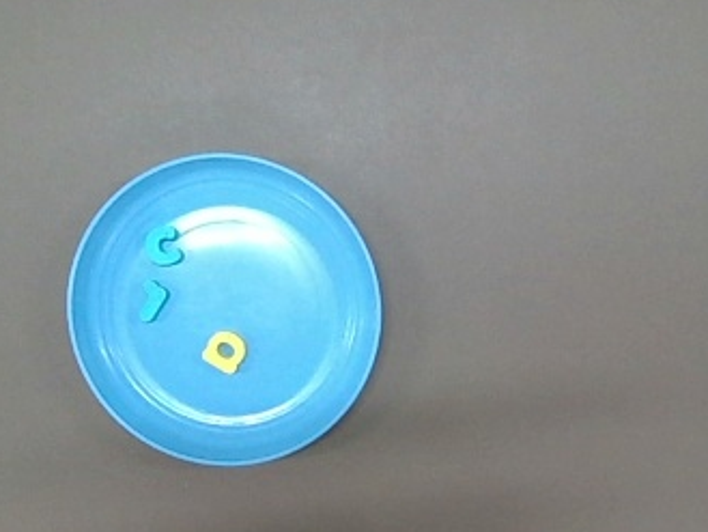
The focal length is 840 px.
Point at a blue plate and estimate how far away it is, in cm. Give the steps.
Pixel: (224, 289)
Opposite edges: (69, 309), (379, 309)
Span in the image = 379 - 69 = 310 px
Physical span: about 19.6 cm
Depth = focal length * physical span / span in the image = 840 * 19.6 / 310 = 53.1 cm
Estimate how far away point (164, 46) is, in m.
0.521
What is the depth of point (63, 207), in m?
0.537
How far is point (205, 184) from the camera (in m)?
0.527
